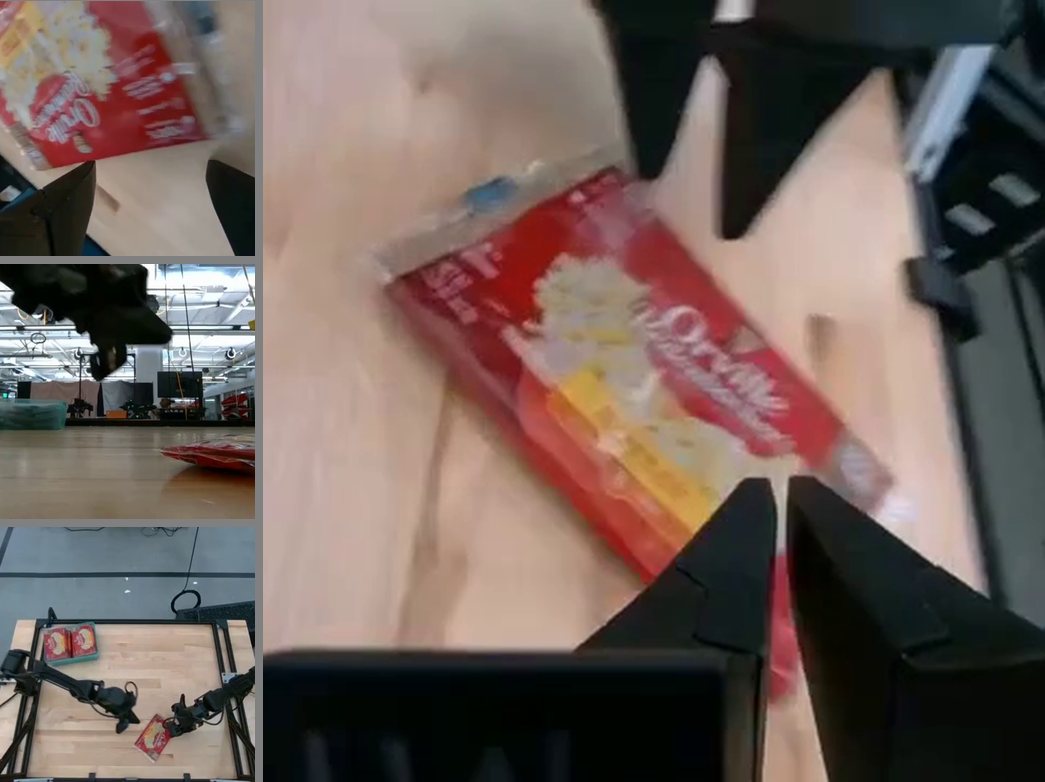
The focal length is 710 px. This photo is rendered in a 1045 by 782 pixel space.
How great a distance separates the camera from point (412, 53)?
24.1 cm

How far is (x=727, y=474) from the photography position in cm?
22.1

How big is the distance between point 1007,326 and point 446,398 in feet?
7.90

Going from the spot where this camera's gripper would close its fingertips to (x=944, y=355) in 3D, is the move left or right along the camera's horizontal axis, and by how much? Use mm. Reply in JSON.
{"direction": "right", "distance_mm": 126}

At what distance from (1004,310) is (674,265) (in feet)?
7.79

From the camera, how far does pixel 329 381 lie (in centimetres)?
18.3

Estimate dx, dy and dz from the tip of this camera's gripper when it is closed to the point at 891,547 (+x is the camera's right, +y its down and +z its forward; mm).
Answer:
(7, -2, -30)

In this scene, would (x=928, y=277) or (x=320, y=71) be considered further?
(x=928, y=277)

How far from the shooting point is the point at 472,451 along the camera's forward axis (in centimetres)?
19.4

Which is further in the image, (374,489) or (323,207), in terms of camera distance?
(323,207)

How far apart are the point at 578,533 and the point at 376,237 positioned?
0.10 m

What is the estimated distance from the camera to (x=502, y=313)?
0.20 meters

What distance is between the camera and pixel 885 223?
36.6cm

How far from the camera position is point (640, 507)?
7.90 inches

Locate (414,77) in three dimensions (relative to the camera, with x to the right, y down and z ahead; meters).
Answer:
(-0.078, -0.103, 0.238)

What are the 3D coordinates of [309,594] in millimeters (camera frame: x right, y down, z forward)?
(-75, 45, 161)

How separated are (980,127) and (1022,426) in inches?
70.29

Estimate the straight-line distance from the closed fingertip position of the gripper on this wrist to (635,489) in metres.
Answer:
0.10

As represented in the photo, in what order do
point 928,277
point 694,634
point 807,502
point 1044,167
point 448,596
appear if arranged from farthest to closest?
1. point 1044,167
2. point 928,277
3. point 448,596
4. point 807,502
5. point 694,634

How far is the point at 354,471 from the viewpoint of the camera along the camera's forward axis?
0.580 ft

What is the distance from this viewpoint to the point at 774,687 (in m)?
0.21

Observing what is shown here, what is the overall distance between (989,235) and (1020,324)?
1974 millimetres

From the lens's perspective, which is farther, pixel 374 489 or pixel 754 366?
pixel 754 366

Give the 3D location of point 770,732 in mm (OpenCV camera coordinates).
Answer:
(35, 101, 204)

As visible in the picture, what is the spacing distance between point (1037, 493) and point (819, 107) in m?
2.04

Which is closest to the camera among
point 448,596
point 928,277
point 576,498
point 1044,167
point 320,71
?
point 448,596

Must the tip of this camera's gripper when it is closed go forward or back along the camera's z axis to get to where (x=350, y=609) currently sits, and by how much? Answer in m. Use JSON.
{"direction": "forward", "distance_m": 0.056}
